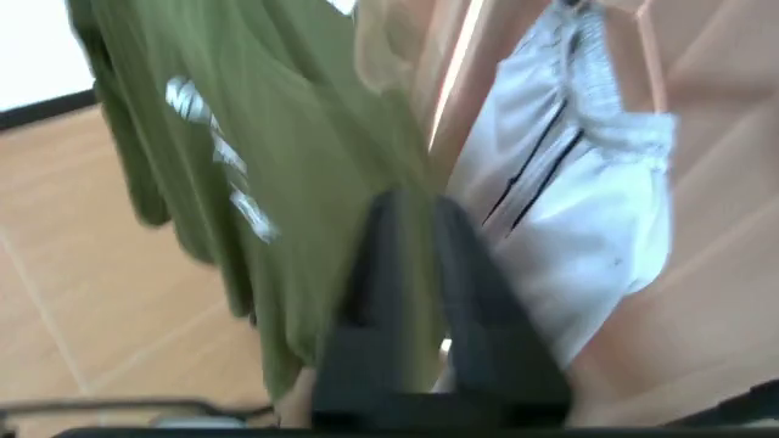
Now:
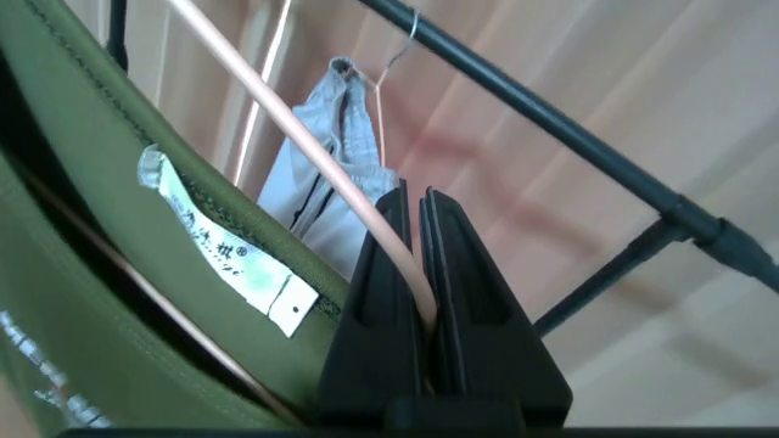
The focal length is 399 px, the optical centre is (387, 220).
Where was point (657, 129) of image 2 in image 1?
out of view
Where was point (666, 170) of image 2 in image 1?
out of view
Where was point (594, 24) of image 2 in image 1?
out of view
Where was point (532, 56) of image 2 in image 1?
out of view
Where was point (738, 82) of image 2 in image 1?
out of view
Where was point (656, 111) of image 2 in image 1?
out of view
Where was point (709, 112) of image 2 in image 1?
out of view
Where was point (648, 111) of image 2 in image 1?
out of view
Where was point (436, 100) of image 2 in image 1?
[705, 26]
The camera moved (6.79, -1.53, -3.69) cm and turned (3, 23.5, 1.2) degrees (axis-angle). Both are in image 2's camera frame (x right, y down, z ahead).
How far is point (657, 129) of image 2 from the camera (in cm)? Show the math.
Same point in image 1: out of view, so can't triangulate
Depth: about 50.1 cm
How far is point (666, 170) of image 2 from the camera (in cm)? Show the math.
Same point in image 1: out of view, so can't triangulate
Depth: about 52.4 cm
